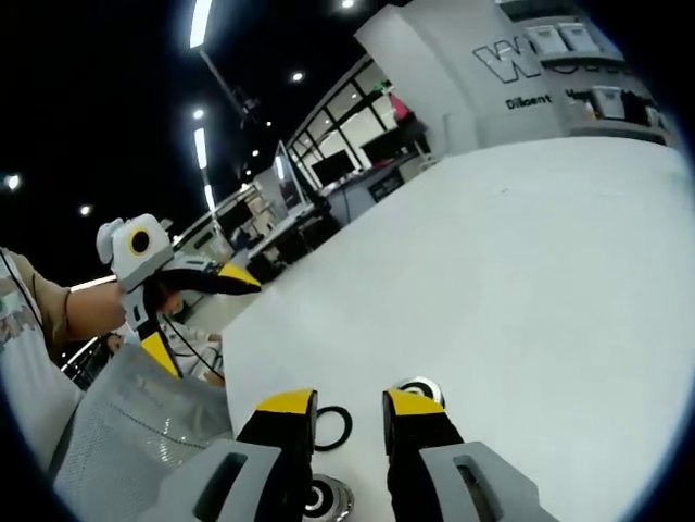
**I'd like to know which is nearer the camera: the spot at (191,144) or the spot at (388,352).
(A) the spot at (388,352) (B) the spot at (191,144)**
(A) the spot at (388,352)

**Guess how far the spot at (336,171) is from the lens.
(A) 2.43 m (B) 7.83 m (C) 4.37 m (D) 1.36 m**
(A) 2.43 m

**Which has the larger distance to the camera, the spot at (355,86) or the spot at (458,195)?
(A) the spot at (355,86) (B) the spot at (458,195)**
(A) the spot at (355,86)

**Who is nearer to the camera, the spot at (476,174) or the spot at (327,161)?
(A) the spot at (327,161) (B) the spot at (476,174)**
(B) the spot at (476,174)

